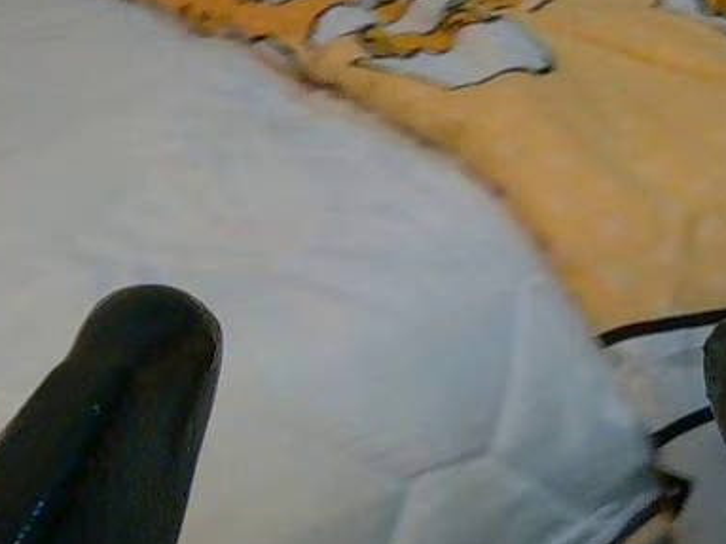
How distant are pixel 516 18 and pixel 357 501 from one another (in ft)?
1.44

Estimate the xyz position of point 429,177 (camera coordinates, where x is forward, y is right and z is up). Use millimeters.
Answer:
(408, 35, 50)

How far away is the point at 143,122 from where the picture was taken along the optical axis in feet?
1.71

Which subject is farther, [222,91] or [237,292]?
[222,91]

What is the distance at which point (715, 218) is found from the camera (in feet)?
1.14

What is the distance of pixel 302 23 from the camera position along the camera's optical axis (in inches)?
24.66

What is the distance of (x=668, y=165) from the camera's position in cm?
37.5

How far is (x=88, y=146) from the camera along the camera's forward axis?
489 mm

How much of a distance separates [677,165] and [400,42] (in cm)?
23.6

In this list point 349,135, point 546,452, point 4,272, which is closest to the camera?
point 546,452

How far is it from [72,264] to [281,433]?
0.498 feet

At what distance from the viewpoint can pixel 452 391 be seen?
0.29 m

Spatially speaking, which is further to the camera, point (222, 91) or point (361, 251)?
point (222, 91)

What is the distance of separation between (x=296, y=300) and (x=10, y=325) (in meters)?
0.12

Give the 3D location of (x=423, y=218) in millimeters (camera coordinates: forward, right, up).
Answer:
(372, 30, 25)

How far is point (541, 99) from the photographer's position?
423mm

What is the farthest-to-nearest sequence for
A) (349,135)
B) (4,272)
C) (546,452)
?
(349,135), (4,272), (546,452)

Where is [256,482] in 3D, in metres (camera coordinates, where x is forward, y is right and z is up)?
(0.260, -0.035, -0.070)

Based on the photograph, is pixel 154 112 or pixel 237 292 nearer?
pixel 237 292

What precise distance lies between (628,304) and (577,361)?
36 mm

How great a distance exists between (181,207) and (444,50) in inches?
8.42

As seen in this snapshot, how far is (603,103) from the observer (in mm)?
433

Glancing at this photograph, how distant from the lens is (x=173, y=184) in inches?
16.89
